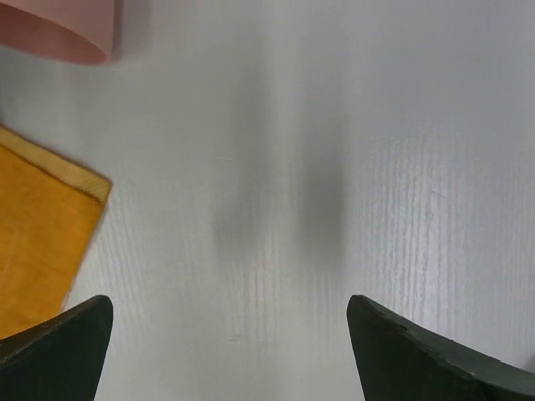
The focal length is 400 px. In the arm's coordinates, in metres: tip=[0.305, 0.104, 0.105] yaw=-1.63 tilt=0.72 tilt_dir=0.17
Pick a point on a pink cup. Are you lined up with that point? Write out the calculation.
Pink cup: pixel (8, 24)
Going straight down, the gripper lands at: (261, 255)
Gap right in the picture ≈ -0.141 m
Gap up in the picture ≈ 0.129 m
Picture right, in the arm's axes = (cos(yaw), sin(yaw)) = (cos(-1.63), sin(-1.63)) = (-0.059, -0.998)
Picture up, in the arm's axes = (-sin(yaw), cos(yaw)) = (0.998, -0.059)
Move = gap right × picture right + gap up × picture up = -0.141 × (-0.059, -0.998) + 0.129 × (0.998, -0.059) = (0.137, 0.133) m
Target = tip + move = (0.305, 0.104) + (0.137, 0.133) = (0.442, 0.237) m
Distance to move = √(0.137² + 0.133²) = 0.191 m
Lined up (within 0.02 m)? 0.191 ≥ 0.02, so no
